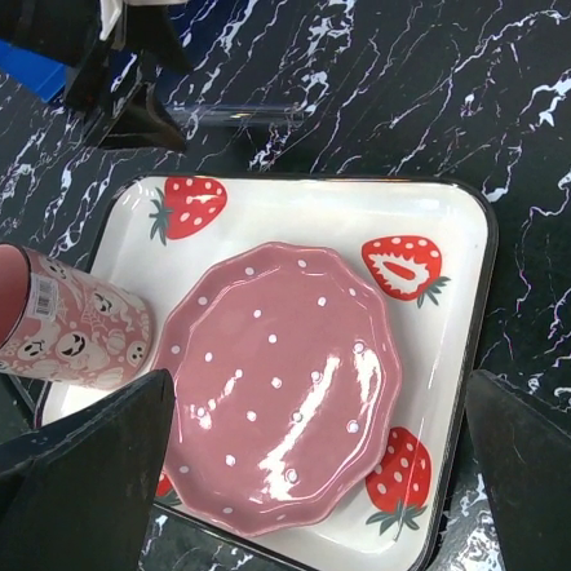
Q: If the camera had to dodge the cup, which way should it dodge, right or left?
A: Right.
Q: Suppose the strawberry tray at pixel (417, 238) moved straight down the image without any sideways drift. Would it end up in the right half of the frame?
A: Yes.
